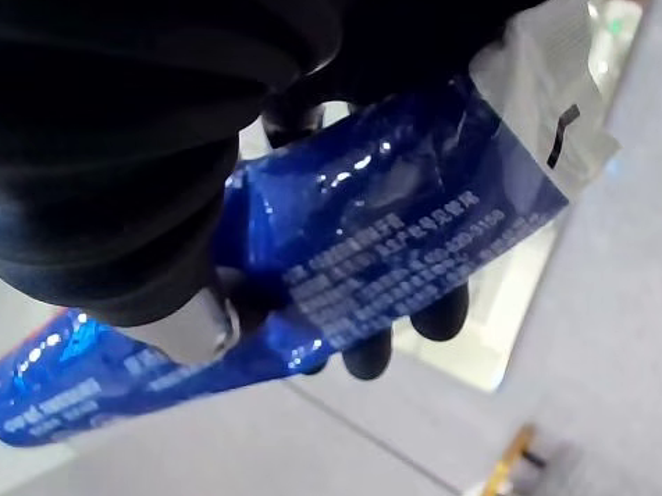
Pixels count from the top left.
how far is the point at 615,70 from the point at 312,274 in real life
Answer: Roughly 50.5 cm.
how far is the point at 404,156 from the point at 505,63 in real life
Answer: Roughly 2.6 cm.
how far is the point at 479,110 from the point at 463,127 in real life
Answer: Roughly 0.4 cm.
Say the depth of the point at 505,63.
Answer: 8.3 cm or so.
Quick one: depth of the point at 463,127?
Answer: 9.0 cm from the camera.
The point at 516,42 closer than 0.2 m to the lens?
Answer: yes
